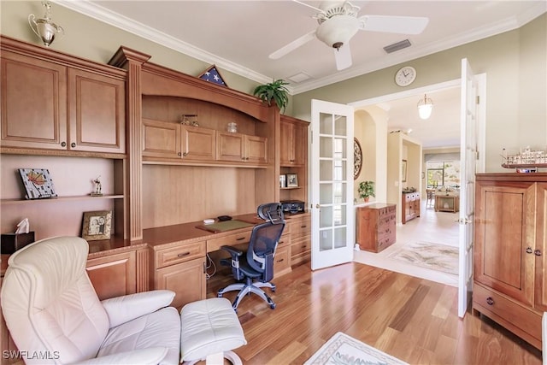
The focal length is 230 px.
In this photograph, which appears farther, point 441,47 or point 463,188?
point 441,47

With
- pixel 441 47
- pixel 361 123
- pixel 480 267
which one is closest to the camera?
pixel 480 267

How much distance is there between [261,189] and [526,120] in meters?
3.01

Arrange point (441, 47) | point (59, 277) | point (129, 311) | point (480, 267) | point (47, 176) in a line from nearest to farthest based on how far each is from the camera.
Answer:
point (59, 277) → point (129, 311) → point (47, 176) → point (480, 267) → point (441, 47)

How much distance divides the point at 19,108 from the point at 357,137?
5.16 m

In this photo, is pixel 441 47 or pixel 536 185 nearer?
pixel 536 185

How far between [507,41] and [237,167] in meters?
3.35

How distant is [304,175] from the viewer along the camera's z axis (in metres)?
4.09

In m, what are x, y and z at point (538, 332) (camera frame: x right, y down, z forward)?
(1.96, 1.11, 1.73)

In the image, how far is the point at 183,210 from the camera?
2.88 meters

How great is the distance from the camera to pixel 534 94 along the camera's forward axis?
2.25m

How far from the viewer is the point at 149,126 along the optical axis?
2.26 metres

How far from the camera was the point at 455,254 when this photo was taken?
4.05 metres

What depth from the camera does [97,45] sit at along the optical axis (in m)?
2.26

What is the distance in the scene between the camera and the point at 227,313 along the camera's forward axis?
1634 mm

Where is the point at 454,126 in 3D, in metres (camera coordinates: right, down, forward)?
(5.19, -1.60, 6.73)

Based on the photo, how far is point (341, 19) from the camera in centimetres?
159

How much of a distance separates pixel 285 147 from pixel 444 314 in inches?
108

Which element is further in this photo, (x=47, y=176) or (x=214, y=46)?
(x=214, y=46)

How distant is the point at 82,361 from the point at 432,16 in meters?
3.73

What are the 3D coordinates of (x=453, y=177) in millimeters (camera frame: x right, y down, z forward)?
(8775, -250, 11430)

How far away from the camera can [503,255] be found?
2039 mm

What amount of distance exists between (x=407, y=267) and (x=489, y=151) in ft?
6.17
